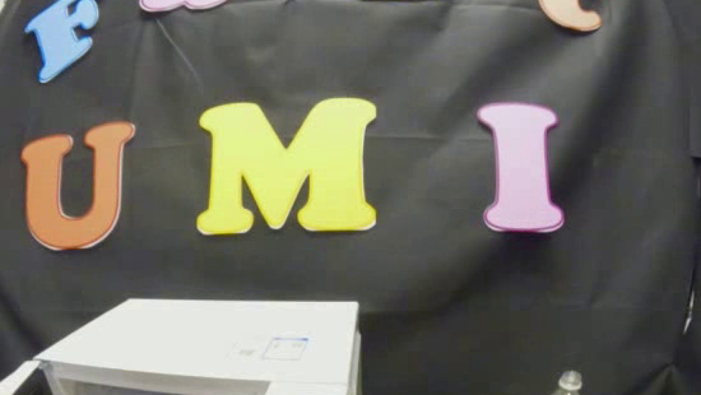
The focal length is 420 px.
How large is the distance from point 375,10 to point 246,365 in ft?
2.617

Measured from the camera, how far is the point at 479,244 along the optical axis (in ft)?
2.427

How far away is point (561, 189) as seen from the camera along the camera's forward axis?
73.5 centimetres

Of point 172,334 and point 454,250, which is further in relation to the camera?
point 454,250

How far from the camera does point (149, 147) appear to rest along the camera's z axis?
30.83 inches

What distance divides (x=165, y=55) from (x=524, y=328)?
999mm

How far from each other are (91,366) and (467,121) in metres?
0.772

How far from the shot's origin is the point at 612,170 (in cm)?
72.5

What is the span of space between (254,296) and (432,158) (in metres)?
0.461

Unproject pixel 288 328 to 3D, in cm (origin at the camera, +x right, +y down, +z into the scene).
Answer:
(-8.4, 19.4, 51.6)

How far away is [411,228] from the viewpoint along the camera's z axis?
0.768m

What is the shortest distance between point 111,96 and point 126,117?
87 mm

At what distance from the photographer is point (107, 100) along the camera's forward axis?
0.785 meters

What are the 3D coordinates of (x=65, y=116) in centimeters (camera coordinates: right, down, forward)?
(-66.2, -28.1, 78.7)

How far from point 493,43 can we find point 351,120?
35.6 centimetres

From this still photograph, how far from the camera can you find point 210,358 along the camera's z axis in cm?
41.6

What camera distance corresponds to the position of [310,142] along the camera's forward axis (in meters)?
0.802

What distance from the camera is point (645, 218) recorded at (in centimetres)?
70.5

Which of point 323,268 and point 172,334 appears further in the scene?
point 323,268

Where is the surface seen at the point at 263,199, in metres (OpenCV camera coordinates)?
(-0.169, -0.001, 0.794)

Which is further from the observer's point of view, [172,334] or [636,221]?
[636,221]
